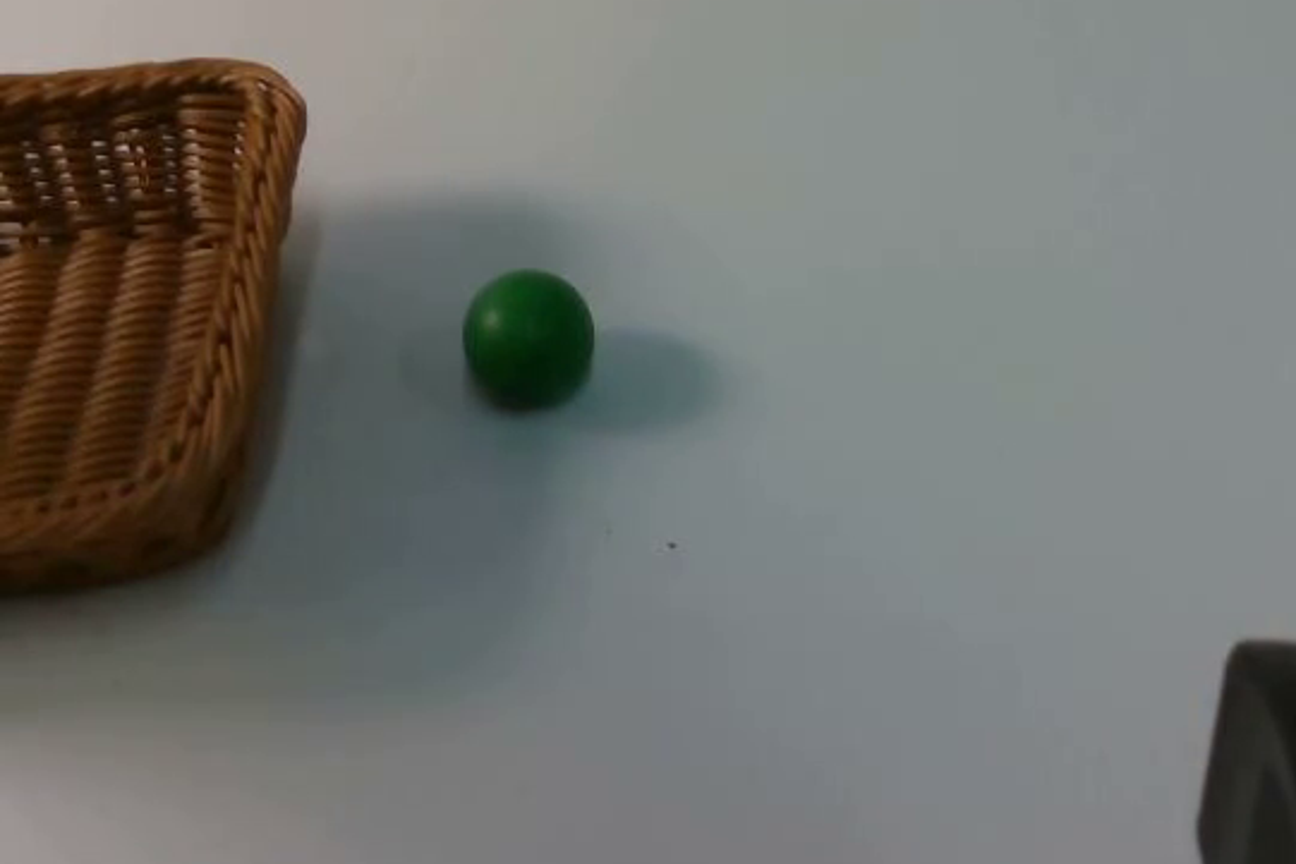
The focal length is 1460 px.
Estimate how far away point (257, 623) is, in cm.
44.1
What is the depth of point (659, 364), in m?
0.503
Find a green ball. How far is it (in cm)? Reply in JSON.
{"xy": [530, 331], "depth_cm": 47.0}
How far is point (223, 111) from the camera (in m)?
0.523
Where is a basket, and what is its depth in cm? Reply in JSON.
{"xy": [147, 175], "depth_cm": 53.3}
